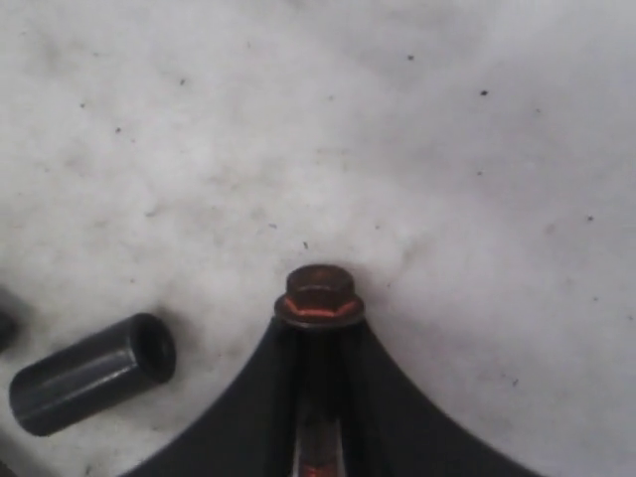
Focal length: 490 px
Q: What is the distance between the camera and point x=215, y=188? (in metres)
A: 0.112m
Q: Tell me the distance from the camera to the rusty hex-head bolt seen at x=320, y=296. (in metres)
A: 0.104m
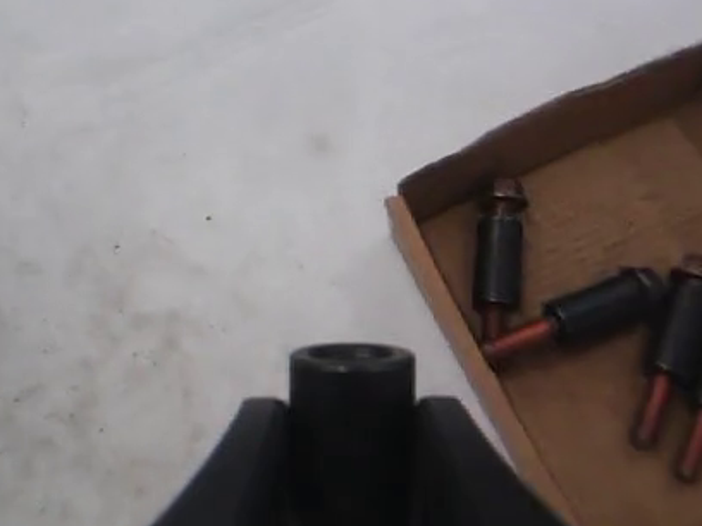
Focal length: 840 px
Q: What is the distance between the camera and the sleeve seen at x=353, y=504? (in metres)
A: 0.110m
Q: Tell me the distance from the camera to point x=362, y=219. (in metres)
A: 0.328m
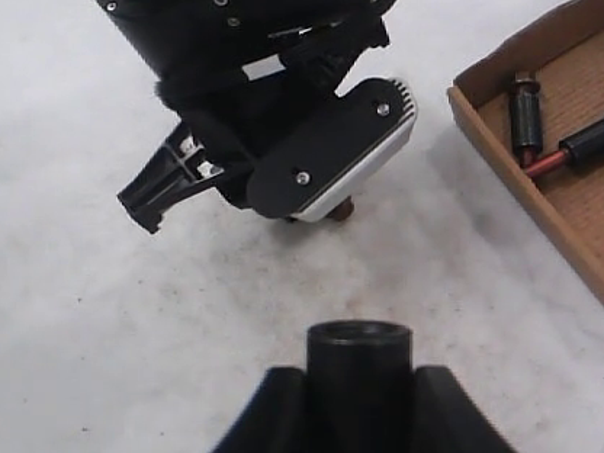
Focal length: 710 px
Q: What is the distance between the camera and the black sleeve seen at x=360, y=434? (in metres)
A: 0.109m
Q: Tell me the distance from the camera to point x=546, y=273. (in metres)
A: 0.393m
